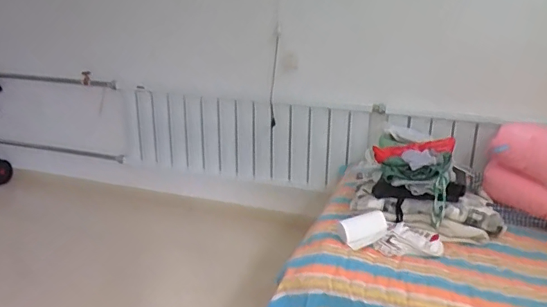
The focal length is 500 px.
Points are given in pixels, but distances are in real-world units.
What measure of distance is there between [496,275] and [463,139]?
1167mm

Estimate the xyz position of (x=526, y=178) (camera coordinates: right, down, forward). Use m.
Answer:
(1.045, 0.104, 2.005)

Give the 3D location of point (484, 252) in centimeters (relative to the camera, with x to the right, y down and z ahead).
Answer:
(82.4, 38.8, 190.0)

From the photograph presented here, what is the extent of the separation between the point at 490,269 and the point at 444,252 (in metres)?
0.172

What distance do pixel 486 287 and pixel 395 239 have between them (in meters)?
0.371

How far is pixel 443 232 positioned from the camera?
1.949 m

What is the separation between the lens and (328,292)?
1.650 meters

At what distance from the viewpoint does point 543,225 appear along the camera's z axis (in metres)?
2.048

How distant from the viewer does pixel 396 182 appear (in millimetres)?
2009

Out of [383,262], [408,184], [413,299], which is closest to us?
[413,299]

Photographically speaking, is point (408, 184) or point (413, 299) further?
point (408, 184)

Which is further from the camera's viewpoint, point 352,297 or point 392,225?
point 392,225

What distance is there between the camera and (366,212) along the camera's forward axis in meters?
2.011

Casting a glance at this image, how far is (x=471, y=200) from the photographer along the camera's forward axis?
2006 millimetres

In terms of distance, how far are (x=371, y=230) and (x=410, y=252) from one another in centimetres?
16.9

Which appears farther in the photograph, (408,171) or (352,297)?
(408,171)

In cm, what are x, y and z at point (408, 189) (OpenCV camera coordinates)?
(54.8, 14.5, 199.2)

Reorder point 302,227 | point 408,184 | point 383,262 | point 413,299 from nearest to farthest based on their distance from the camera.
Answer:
point 413,299, point 383,262, point 408,184, point 302,227

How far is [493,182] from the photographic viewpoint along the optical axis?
2157 millimetres

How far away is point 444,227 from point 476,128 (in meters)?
0.913

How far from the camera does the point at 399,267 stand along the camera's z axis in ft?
5.837

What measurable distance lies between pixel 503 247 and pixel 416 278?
51.8 centimetres

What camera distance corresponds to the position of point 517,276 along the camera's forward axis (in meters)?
1.723
